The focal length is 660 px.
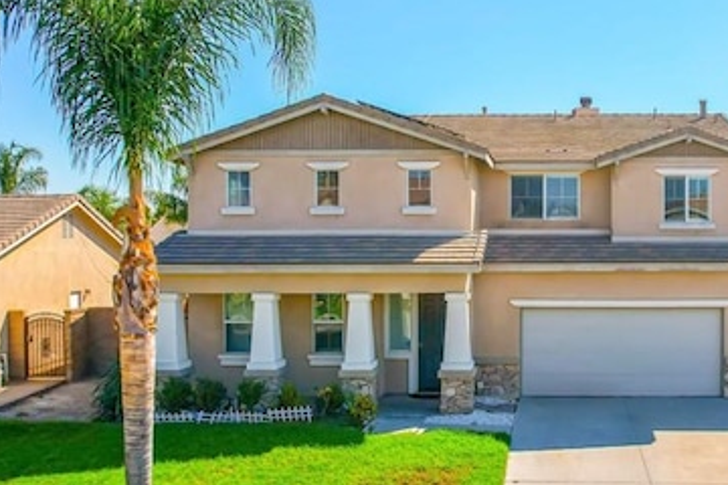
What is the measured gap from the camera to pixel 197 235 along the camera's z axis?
1629 cm

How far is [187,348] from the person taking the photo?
1582 cm

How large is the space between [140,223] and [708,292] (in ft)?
37.8

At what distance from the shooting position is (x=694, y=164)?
14.7 meters

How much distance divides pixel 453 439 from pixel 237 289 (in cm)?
584

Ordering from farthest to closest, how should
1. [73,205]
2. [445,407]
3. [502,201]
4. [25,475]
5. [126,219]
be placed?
[73,205], [502,201], [445,407], [25,475], [126,219]

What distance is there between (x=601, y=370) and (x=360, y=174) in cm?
712

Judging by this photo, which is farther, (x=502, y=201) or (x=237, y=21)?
(x=502, y=201)

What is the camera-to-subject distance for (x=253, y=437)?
487 inches

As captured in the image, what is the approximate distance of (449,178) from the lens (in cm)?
1517

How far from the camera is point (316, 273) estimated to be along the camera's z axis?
1430 cm

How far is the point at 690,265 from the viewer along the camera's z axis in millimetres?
13675

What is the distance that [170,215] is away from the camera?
2714 centimetres

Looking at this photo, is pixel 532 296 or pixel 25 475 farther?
pixel 532 296

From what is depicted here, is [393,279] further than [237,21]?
Yes

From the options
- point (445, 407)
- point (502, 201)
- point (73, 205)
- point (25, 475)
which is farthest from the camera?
point (73, 205)

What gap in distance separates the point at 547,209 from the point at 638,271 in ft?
9.75

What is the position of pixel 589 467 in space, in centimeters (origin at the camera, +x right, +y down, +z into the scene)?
(360, 362, 1015)

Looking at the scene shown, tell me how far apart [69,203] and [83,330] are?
4.18 metres

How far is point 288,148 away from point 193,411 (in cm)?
613

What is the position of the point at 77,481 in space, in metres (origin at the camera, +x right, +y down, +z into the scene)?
(-4.16, 3.56, 10.64)

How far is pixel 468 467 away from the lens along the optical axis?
10.2 metres

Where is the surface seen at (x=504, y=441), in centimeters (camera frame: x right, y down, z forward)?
(251, 356, 1156)
